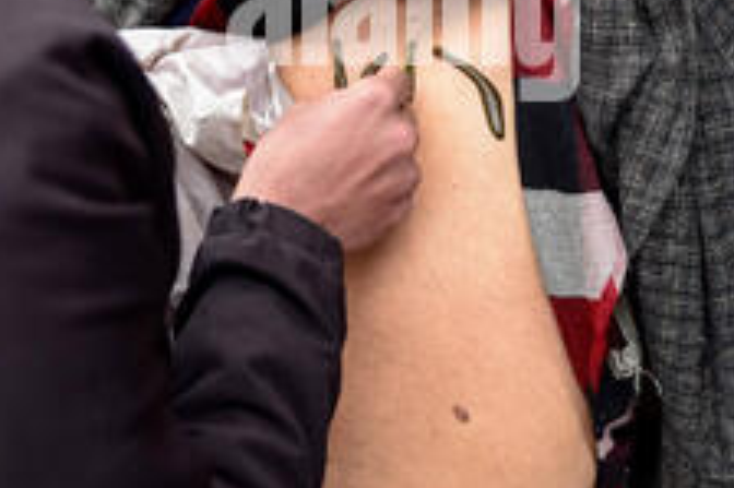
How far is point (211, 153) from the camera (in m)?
0.834
